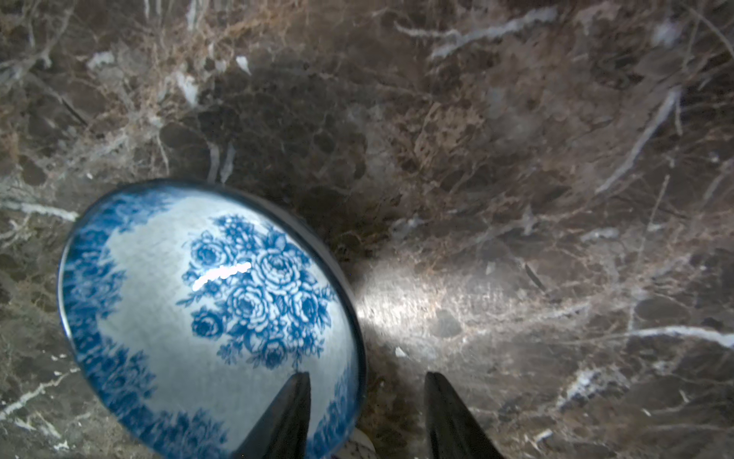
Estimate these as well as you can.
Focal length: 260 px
> How long is a straight line from the fingertips to the blue-floral bowl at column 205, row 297? Answer in centimeters.
9.5cm
